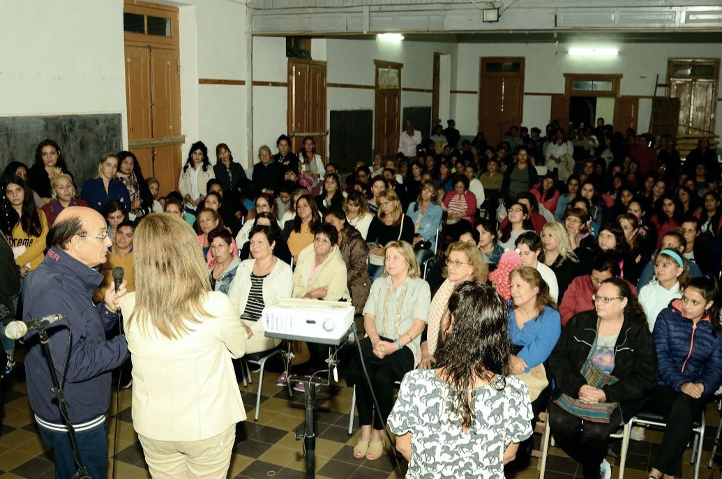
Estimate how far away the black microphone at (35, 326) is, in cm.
194.6
